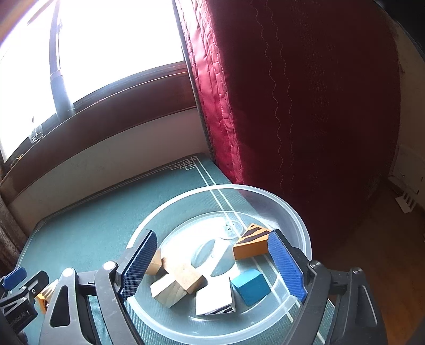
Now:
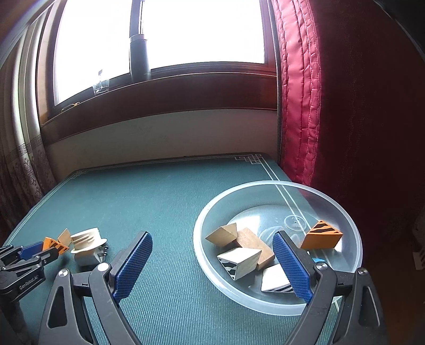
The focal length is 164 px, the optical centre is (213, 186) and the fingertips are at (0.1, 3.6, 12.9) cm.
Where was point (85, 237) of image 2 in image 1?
[49, 290]
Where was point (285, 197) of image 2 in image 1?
[219, 201]
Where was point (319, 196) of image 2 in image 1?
[252, 191]
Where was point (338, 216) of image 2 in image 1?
[278, 209]
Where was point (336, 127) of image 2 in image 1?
[253, 108]
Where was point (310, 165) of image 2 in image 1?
[236, 159]
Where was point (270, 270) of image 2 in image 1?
[200, 293]
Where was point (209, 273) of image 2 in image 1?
[141, 312]
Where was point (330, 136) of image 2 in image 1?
[250, 120]
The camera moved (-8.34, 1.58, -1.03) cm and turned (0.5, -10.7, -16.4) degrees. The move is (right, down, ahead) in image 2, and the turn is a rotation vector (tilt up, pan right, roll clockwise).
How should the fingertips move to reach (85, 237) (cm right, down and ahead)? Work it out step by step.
In image 1: (49, 290)
Lens distortion: too large to triangulate
Depth by eye ≈ 16.5 cm
Right of the camera ≈ -17.6 cm
Down from the camera ≈ 6.9 cm
From the fingertips = (right, down, depth) − fingertips = (-17.6, 6.9, 16.5) − (0.1, 3.6, 12.9) = (-17.7, 3.3, 3.6) cm
Would the fingertips close on that exact spot? no
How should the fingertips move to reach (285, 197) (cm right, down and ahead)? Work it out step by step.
In image 1: (219, 201)
Lens distortion: too large to triangulate
Depth by eye ≈ 28.5 cm
Right of the camera ≈ 13.4 cm
Down from the camera ≈ 2.0 cm
From the fingertips = (right, down, depth) − fingertips = (13.4, 2.0, 28.5) − (0.1, 3.6, 12.9) = (13.3, -1.6, 15.6) cm
Would the fingertips close on that exact spot? no
